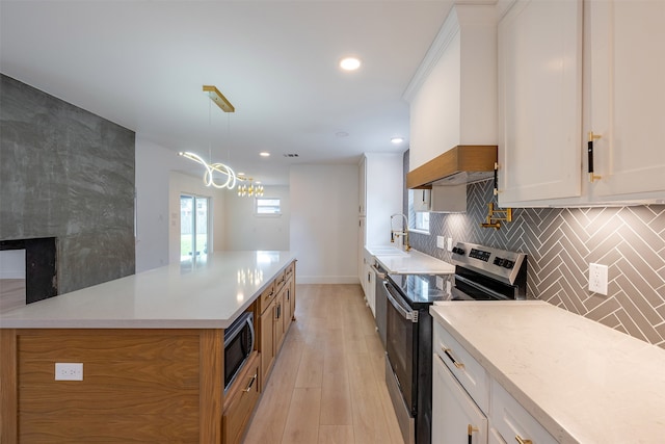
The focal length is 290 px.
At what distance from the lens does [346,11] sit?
5.00 ft

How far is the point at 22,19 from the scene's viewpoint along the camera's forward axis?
5.27ft

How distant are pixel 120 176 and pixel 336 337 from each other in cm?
333

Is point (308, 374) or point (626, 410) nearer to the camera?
point (626, 410)

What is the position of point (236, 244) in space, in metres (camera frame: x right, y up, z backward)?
(-3.17, -0.75, -9.59)

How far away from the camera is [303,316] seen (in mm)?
4066

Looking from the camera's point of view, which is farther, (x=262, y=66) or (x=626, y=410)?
(x=262, y=66)

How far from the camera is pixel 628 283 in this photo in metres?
1.10

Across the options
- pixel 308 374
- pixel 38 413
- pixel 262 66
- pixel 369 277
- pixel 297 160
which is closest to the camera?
pixel 38 413

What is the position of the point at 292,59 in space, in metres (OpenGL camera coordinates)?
(-0.27, 1.11, -1.98)

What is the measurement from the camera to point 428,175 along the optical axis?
186cm

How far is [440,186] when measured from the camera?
238cm

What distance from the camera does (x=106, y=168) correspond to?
342 cm

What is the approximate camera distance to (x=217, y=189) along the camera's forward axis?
8836 mm

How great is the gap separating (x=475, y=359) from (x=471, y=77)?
4.40 feet

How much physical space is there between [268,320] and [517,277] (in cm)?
180

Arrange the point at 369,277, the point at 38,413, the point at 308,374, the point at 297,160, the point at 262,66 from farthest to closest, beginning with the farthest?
the point at 297,160 → the point at 369,277 → the point at 308,374 → the point at 262,66 → the point at 38,413

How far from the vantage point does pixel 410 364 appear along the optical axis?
1.66 meters

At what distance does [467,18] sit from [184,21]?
59.7 inches

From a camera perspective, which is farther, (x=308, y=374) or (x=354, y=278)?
(x=354, y=278)

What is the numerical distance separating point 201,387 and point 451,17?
7.43 ft

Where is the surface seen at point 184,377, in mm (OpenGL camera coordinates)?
(-717, -754, -1405)

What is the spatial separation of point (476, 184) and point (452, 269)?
0.75m
